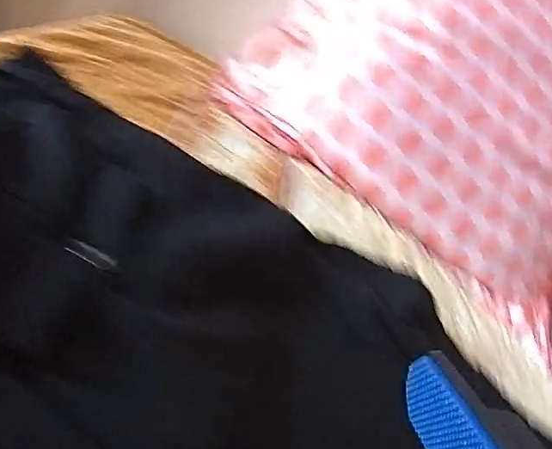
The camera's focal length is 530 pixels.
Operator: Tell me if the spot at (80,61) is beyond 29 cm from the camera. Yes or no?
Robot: yes
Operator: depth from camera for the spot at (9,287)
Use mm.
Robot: approximately 153 mm
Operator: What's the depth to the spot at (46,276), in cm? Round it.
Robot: approximately 17 cm
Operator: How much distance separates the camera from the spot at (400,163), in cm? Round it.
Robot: approximately 55 cm
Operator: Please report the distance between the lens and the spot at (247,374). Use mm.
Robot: approximately 206 mm
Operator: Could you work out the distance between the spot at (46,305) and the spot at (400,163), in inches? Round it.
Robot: approximately 18 in
